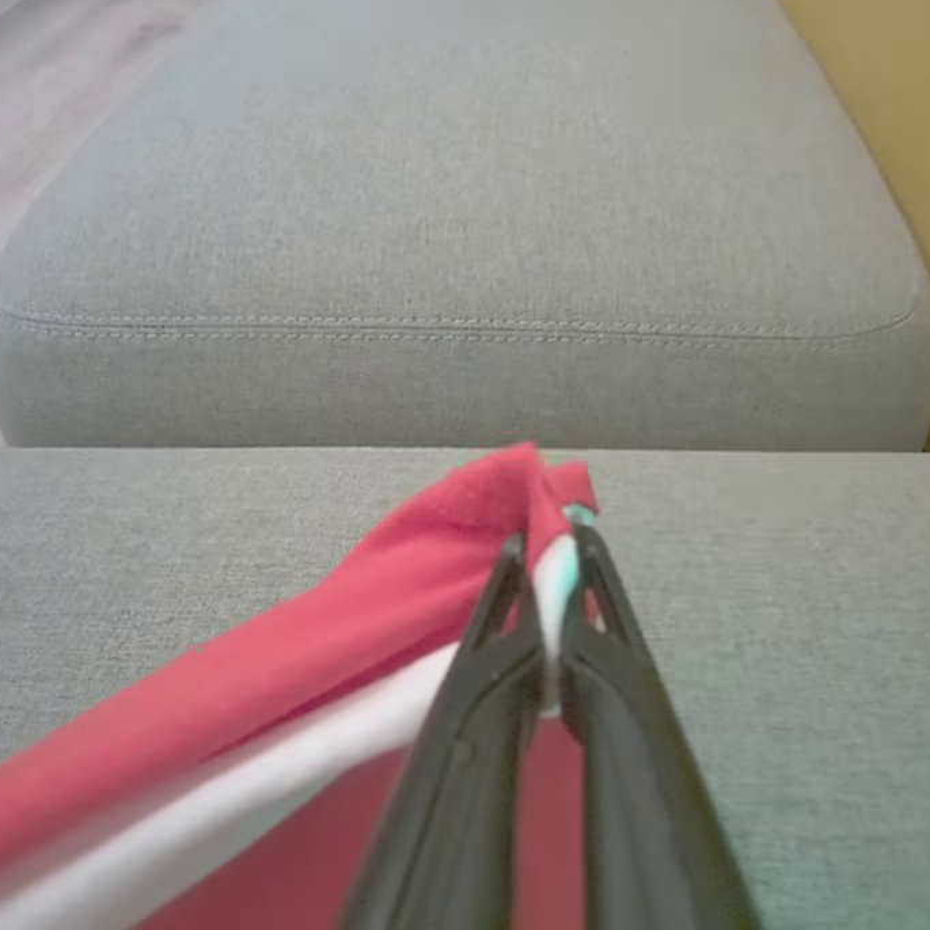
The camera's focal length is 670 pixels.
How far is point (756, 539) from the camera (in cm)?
21.6
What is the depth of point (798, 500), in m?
0.230
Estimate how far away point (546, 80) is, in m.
0.426
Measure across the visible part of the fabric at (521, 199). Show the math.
Real span ≈ 50.3 cm
Edges: (42, 197), (891, 202)
Span in pixels = √((891 − 42)² + (202 − 197)²) = 849 px
